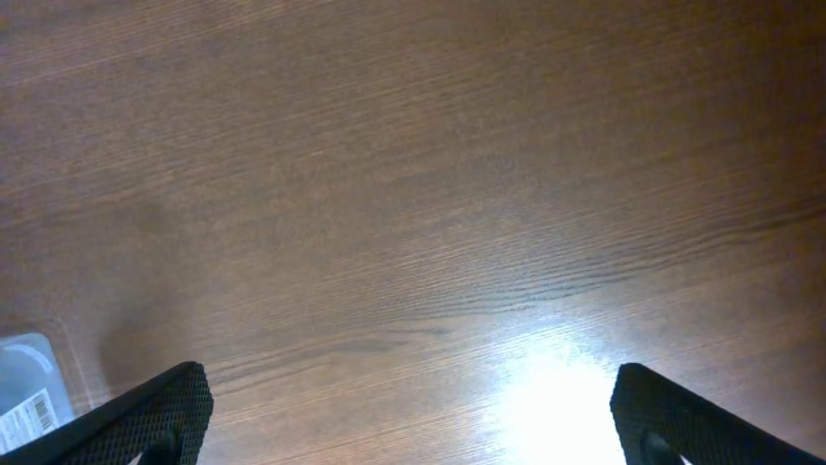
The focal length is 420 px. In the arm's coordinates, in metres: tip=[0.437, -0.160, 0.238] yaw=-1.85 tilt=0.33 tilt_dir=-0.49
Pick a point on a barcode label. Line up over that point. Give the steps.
Barcode label: at (30, 420)
Going straight down, the gripper lands at: (388, 241)
Offset right in the picture ≈ -0.257 m
Offset up in the picture ≈ -0.123 m
Picture right, in the arm's axes = (cos(yaw), sin(yaw)) = (cos(-1.85), sin(-1.85)) = (-0.276, -0.961)
Picture up, in the arm's axes = (-sin(yaw), cos(yaw)) = (0.961, -0.276)
Move = offset right × picture right + offset up × picture up = -0.257 × (-0.276, -0.961) + (-0.123) × (0.961, -0.276) = (-0.047, 0.281) m
Target = tip + move = (0.437, -0.160) + (-0.047, 0.281) = (0.390, 0.121) m
Length of the move = √((-0.047)² + 0.281²) = 0.285 m
Lined up to begin with (within 0.02 m)? 0.285 ≥ 0.02, so no
